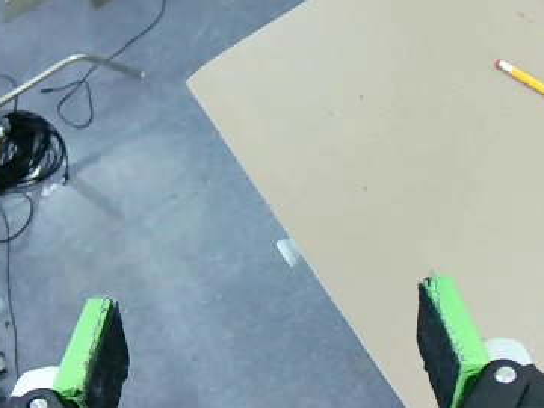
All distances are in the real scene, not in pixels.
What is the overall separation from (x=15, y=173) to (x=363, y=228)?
1659mm

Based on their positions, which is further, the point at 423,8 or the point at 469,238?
the point at 423,8

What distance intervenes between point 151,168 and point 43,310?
55.8 cm

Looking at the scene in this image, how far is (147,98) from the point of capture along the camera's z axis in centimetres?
178.3

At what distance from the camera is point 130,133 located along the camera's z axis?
1741 mm

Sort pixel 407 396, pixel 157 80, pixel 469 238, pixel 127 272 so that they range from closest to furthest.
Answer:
pixel 407 396 → pixel 469 238 → pixel 127 272 → pixel 157 80

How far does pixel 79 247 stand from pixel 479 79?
4.611 feet

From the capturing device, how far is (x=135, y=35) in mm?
1933

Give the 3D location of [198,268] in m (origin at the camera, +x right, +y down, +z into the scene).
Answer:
(-0.199, 0.177, 1.487)

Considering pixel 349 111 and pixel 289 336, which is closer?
pixel 349 111

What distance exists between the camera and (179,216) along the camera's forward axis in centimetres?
156.7

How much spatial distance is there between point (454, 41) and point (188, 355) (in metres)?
1.115

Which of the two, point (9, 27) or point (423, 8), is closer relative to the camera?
point (423, 8)

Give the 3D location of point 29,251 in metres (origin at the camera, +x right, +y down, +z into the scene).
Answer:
(-0.783, 0.167, 1.662)

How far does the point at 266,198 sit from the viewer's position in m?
0.487

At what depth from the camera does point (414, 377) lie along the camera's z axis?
0.394 meters

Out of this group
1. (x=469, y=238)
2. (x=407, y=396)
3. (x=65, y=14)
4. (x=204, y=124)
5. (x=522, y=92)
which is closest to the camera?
(x=407, y=396)

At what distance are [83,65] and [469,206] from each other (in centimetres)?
181.9

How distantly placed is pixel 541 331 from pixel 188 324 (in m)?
1.150

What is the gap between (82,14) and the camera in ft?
6.802

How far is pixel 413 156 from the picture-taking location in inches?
18.38

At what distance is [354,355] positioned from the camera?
1286mm

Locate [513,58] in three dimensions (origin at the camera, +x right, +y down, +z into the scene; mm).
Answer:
(233, -135, 479)
